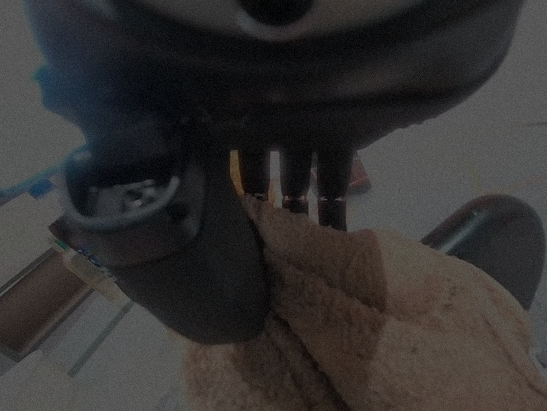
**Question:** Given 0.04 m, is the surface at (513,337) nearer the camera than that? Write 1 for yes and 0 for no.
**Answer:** 0

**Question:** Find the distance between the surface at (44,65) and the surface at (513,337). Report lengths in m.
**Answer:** 0.128 m.

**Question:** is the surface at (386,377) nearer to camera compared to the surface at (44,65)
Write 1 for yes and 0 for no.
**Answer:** 0

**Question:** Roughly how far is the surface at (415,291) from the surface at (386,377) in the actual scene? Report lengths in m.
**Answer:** 0.024 m.

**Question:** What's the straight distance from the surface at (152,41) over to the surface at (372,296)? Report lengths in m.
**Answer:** 0.077 m.

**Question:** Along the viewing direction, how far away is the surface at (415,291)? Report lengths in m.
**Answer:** 0.074 m.

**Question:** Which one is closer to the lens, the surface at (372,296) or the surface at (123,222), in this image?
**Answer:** The surface at (123,222).

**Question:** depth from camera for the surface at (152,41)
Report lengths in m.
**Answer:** 0.043 m.

